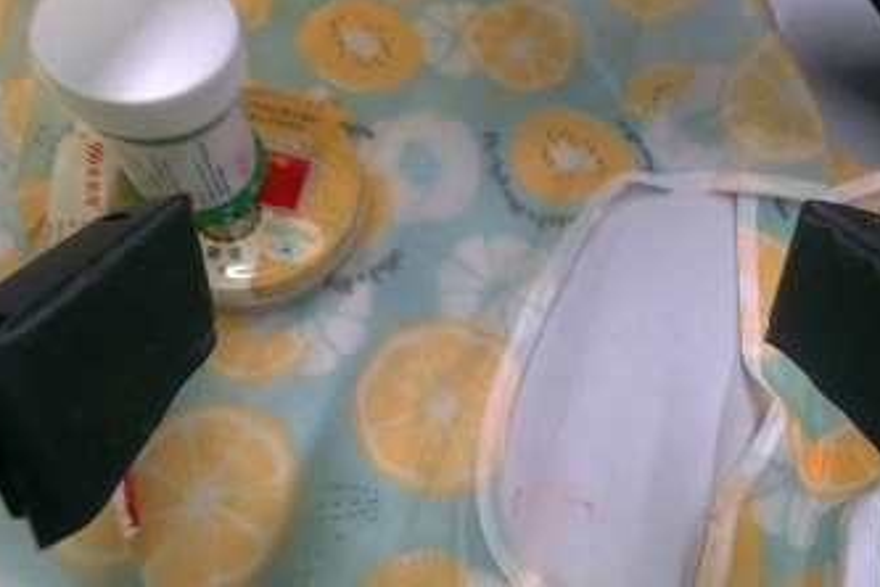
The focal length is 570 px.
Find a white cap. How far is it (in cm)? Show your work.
Location: (138, 46)
Opposite edges: (50, 80), (236, 18)
Size in the image = √((236 - 50)² + (80 - 18)²) = 196 px
Actual size ≈ 3.8 cm
Distance = focal length · actual size / size in the image = 570 · 3.8 / 196 = 11.1 cm
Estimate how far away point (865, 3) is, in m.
0.289
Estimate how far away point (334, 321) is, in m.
0.177
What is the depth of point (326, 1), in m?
0.232
